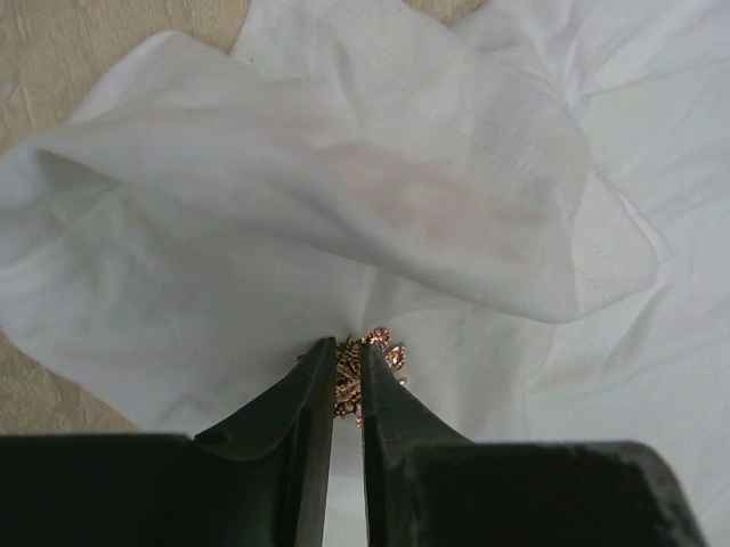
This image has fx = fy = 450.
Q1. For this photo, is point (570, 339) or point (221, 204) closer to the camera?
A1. Point (221, 204), I think.

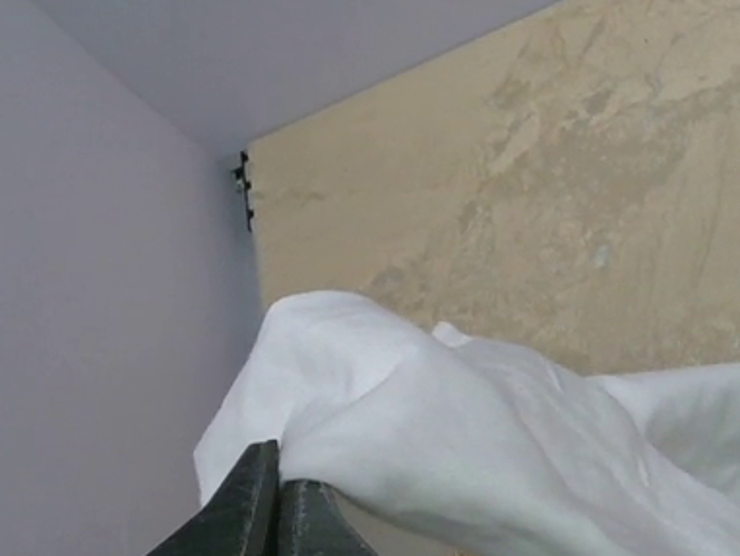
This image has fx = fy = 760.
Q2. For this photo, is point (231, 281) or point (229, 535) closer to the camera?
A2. Point (229, 535), I think.

